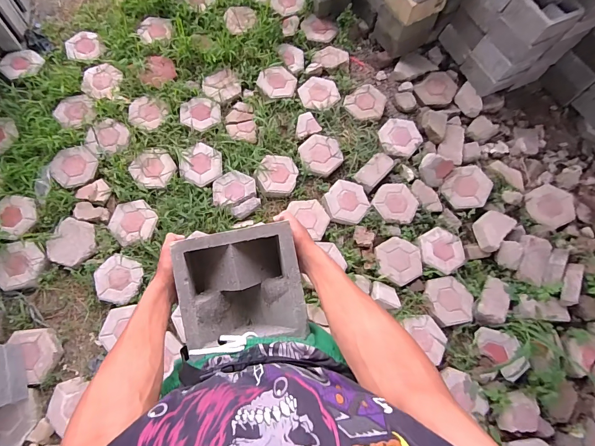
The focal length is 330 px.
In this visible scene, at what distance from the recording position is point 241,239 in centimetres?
53.4

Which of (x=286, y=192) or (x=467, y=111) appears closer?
(x=286, y=192)

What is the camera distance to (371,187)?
1591 mm

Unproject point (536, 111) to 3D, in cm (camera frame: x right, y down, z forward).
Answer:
(117.3, -55.7, 182.2)

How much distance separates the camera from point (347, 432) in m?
0.263

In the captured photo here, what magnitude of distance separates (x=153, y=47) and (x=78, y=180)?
2.483 ft

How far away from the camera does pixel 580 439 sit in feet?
4.596

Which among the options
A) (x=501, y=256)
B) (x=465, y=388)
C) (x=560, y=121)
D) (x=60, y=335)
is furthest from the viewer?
(x=560, y=121)

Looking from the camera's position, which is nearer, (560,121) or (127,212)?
(127,212)

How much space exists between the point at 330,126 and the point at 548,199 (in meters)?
1.045

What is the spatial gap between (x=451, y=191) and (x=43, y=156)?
183.9cm

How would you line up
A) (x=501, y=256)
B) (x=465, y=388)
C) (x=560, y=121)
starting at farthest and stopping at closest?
(x=560, y=121)
(x=501, y=256)
(x=465, y=388)

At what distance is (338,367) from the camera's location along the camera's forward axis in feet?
1.405

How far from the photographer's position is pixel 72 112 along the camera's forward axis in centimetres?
143.0

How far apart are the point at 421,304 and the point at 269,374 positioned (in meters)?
1.287

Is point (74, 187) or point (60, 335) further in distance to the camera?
point (74, 187)

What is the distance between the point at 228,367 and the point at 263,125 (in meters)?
1.376

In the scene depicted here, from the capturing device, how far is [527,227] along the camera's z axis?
165.0cm

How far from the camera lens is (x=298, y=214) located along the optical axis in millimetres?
1471

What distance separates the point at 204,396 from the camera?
317mm

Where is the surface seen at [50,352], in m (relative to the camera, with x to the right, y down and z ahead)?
(-0.926, 0.485, 1.148)

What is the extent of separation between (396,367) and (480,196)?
1.461 meters

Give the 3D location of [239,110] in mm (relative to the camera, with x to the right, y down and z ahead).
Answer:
(-288, -546, 1596)
